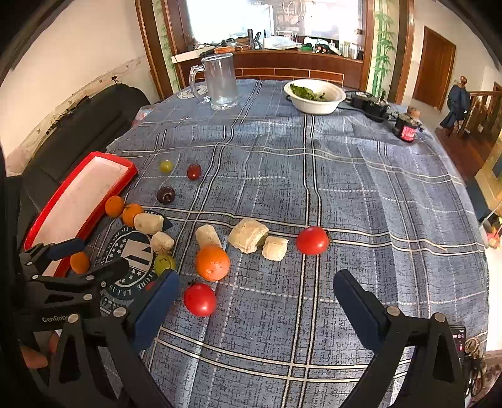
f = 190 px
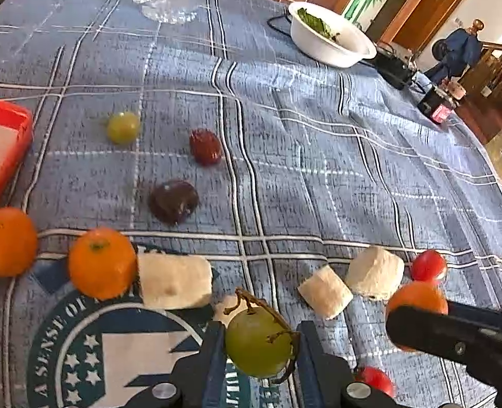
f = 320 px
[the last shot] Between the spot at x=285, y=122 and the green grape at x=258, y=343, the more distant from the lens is the spot at x=285, y=122.
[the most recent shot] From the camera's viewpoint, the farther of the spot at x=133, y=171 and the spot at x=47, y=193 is the spot at x=133, y=171.
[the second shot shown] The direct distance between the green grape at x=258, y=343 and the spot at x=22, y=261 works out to 125mm.
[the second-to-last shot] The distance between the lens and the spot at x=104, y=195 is 287mm.
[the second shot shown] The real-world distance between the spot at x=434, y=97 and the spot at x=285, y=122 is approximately 371mm.
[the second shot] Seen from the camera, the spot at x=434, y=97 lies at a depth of 485mm.
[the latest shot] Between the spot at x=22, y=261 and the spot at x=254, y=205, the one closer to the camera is the spot at x=22, y=261.
